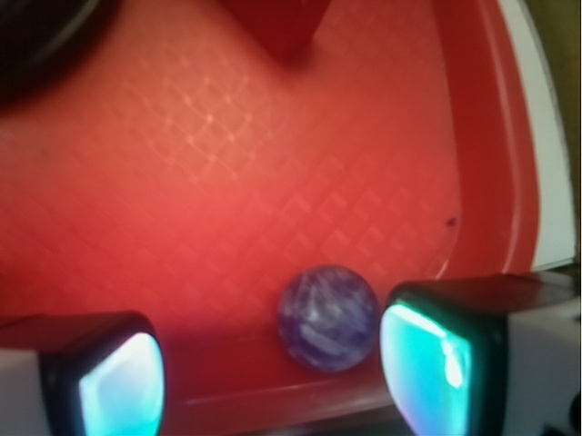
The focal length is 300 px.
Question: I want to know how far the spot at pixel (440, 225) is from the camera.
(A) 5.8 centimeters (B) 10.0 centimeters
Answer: B

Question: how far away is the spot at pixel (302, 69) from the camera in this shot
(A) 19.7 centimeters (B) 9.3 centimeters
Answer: B

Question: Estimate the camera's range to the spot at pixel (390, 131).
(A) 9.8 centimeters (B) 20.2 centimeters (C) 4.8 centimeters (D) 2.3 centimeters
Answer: A

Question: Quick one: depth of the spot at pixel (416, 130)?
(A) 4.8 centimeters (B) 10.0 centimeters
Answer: B

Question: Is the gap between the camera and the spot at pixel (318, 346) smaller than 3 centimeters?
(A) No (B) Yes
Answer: A

